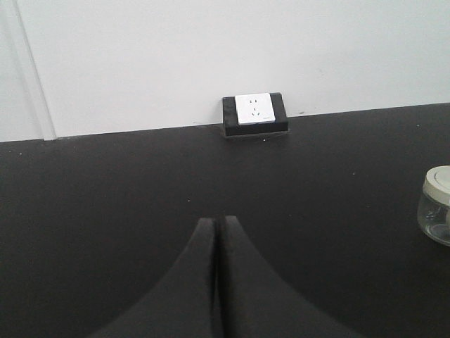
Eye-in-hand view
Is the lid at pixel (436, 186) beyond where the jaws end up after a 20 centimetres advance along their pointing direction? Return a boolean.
true
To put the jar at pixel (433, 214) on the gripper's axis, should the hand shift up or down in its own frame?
Down.
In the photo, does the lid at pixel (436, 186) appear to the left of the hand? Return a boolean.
false
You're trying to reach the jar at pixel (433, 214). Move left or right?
Right.
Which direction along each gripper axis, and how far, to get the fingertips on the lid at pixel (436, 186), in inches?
10.4 inches right, then 4.7 inches down, then 10.4 inches forward.
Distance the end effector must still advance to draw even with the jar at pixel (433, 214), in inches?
Approx. 10.4 inches.
